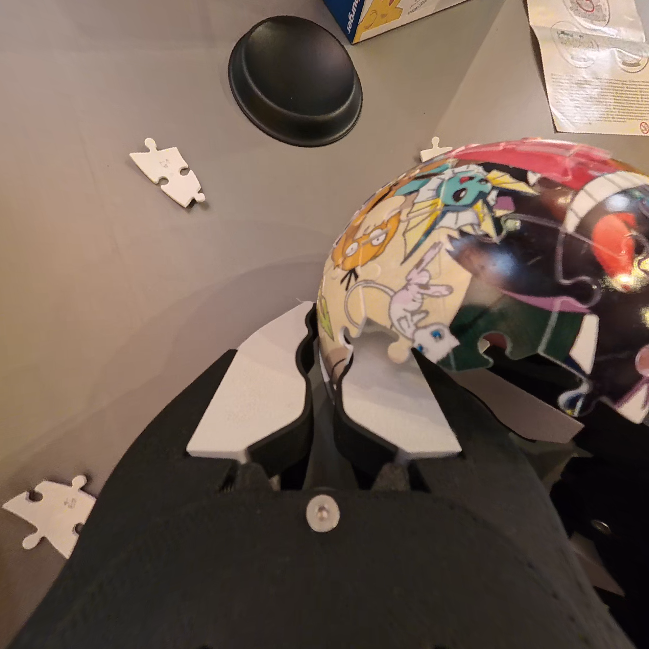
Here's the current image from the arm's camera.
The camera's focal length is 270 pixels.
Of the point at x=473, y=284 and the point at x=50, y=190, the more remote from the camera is the point at x=50, y=190.
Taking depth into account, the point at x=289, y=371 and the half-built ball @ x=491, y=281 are 2.3 in apart.
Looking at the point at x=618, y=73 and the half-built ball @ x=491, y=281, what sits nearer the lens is the half-built ball @ x=491, y=281.
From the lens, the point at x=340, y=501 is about 2.0 in away.
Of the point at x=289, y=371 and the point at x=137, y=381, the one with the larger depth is the point at x=137, y=381.
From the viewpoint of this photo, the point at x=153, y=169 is 6.2 in away.
